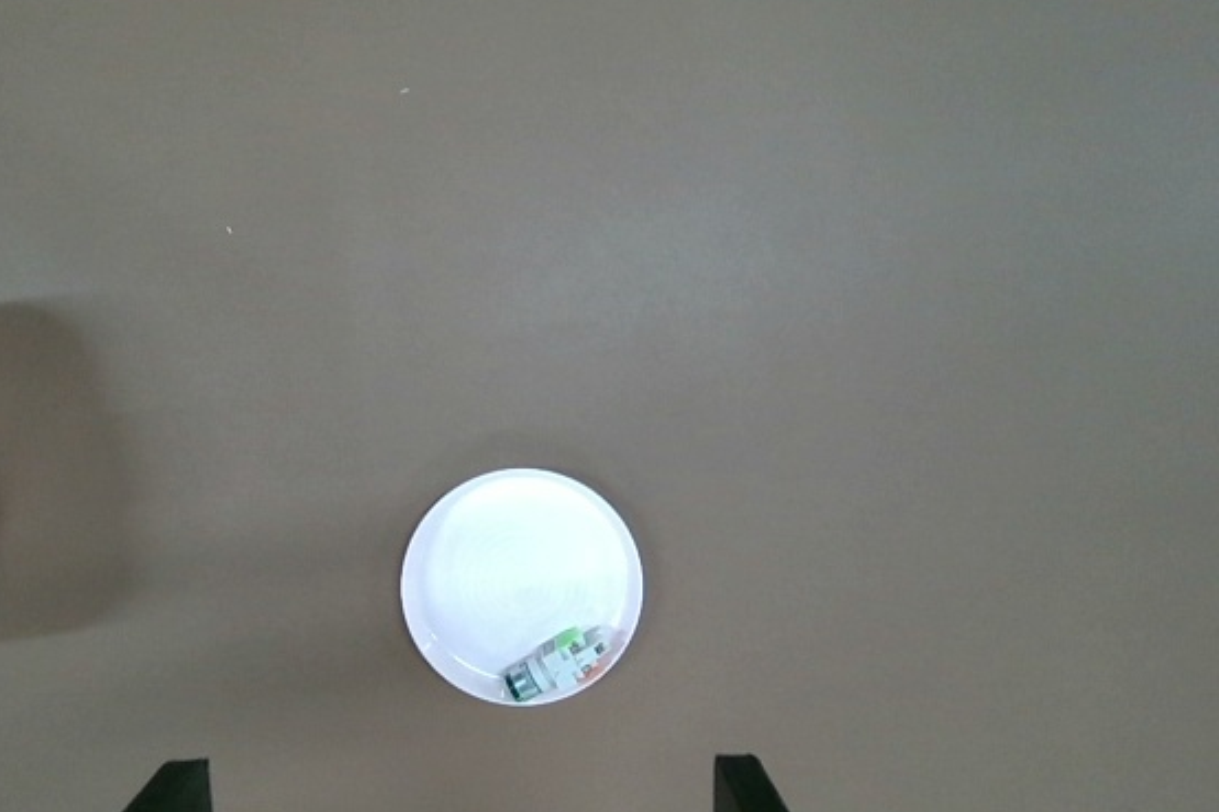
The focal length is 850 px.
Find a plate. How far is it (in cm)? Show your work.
Position in the image: (522, 560)
Edge pixels: (401, 587), (641, 587)
Span in the image = 641 − 401 = 240 px
Physical span ≈ 18.4 cm
Depth = focal length × physical span / span in the image = 850 × 18.4 / 240 = 65.2 cm
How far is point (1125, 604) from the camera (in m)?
0.672
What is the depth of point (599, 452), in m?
0.657
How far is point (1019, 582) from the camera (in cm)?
66.9
